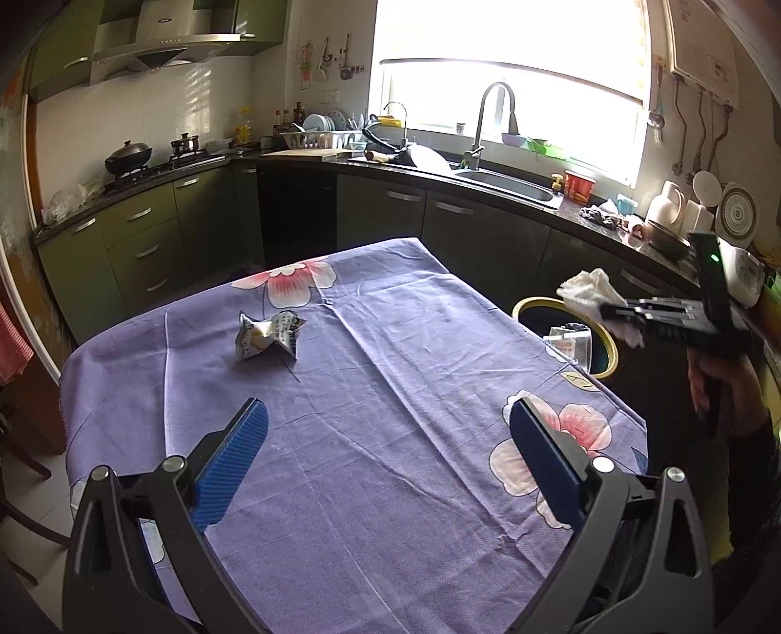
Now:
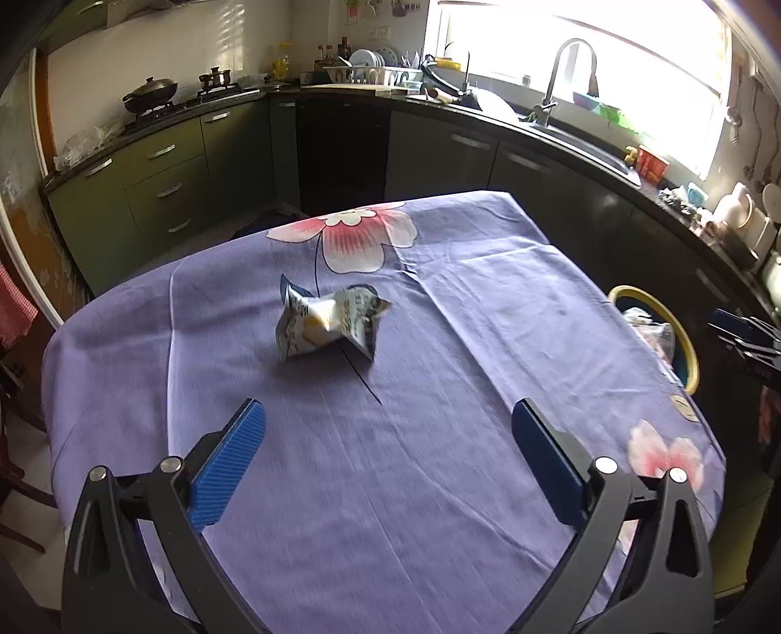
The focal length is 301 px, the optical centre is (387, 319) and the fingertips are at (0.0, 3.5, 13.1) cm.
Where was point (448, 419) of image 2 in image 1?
[344, 390]
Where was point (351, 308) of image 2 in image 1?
[279, 323]
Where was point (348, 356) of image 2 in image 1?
[280, 356]
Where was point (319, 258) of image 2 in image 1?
[265, 299]
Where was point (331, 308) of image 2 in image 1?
[268, 325]
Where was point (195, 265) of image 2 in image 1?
[182, 305]
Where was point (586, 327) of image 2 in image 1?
[470, 328]
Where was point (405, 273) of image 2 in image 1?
[324, 305]
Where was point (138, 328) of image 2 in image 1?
[142, 347]
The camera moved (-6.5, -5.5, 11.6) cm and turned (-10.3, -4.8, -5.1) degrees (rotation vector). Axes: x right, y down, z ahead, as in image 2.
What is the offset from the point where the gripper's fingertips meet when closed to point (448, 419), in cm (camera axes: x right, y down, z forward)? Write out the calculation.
In image 1: (344, 390)
Lens distortion: small
Without the rotation = (344, 390) rotated by (10.3, 4.8, 5.1) degrees = (367, 331)
Parallax in y = 331 - 419 = -88 px
Pixels from centre = 331 - 319 = 12 px
Depth = (focal length * move down - pixels from centre * move ahead) / parallax = (301 * (-5.5) - 12 * 11.6) / (-88) = (-1655.5 - 139.2) / (-88) = -1794.7 / (-88) = 20.4 cm
Right of the camera: about 4.4 cm
Down from the camera: about 7.2 cm
From the fingertips = (right, down, depth) - fingertips = (4.4, 7.2, 20.4) - (0.0, 3.5, 13.1) = (4.4, 3.7, 7.3) cm
Between the fingers? no
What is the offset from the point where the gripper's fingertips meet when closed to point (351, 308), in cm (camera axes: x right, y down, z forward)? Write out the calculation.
In image 1: (279, 323)
Lens distortion: small
Without the rotation = (279, 323) rotated by (10.3, 4.8, 5.1) degrees = (308, 261)
Parallax in y = 261 - 308 = -47 px
Pixels from centre = 261 - 319 = -58 px
Depth = (focal length * move down - pixels from centre * move ahead) / parallax = (301 * (-5.5) - (-58) * 11.6) / (-47) = (-1655.5 - (-672.8)) / (-47) = -982.7 / (-47) = 20.9 cm
Right of the camera = (x - centre x) * depth / focal length = (351 - 387) * 20.9 / 301 = -2.5 cm
Down from the camera = (y - centre y) * depth / focal length = (308 - 319) * 20.9 / 301 = -0.8 cm
From the fingertips = (right, down, depth) - fingertips = (-2.5, -0.8, 20.9) - (0.0, 3.5, 13.1) = (-2.5, -4.3, 7.8) cm
Between the fingers? no
